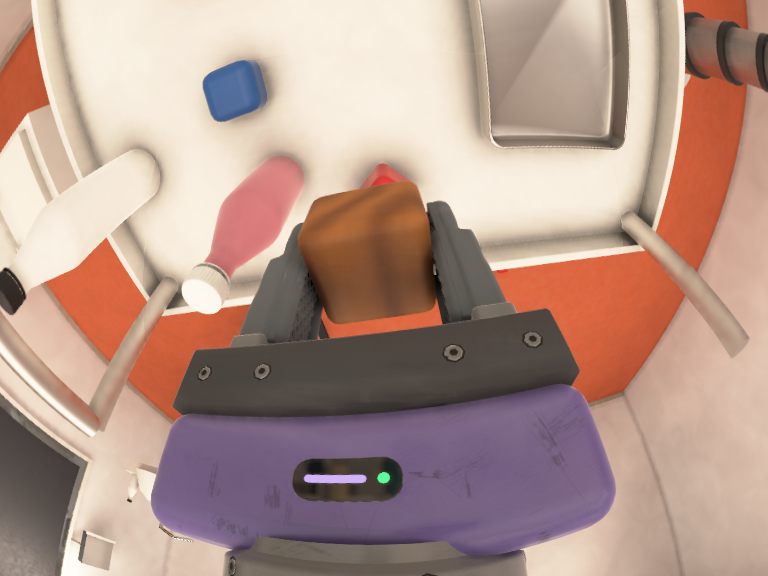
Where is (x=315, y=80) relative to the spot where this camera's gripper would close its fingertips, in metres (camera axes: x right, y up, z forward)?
(-0.055, 0.157, 0.073)

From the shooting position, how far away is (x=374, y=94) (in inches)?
9.26

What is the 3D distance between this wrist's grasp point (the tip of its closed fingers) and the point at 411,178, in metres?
0.165

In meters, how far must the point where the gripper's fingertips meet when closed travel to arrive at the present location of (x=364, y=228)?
0.046

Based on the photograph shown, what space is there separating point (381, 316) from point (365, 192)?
0.054 meters

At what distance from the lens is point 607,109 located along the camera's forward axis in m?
0.223

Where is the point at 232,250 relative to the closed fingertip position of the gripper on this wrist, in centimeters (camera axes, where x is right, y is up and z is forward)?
(-8.7, -0.3, 1.9)

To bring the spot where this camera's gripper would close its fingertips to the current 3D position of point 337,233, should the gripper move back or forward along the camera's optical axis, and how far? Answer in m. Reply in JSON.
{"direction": "back", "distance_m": 0.045}

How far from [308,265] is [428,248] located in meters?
0.046

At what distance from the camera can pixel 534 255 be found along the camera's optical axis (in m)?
0.315

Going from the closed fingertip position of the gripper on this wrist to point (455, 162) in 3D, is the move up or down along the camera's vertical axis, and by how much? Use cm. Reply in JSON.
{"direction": "up", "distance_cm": 9.7}

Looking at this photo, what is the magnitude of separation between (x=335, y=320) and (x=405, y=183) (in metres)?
0.067

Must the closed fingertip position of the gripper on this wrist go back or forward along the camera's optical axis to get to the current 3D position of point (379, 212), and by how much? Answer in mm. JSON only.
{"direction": "back", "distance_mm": 43}

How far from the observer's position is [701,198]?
1.033m

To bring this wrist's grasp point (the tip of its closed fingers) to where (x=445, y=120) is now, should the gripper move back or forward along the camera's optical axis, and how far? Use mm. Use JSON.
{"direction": "forward", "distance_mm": 100}

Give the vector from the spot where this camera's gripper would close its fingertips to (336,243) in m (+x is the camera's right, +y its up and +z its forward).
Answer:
(-0.012, -0.010, -0.044)

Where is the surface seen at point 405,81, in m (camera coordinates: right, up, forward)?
(0.019, 0.182, 0.228)

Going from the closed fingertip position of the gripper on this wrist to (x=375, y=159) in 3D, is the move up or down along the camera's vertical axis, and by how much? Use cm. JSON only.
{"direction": "up", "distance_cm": 9.7}

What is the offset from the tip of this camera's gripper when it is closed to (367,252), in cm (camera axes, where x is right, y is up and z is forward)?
(-0.1, -1.3, -4.1)

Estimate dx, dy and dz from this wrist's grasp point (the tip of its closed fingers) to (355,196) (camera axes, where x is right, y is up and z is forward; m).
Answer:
(-0.007, 0.012, -0.028)
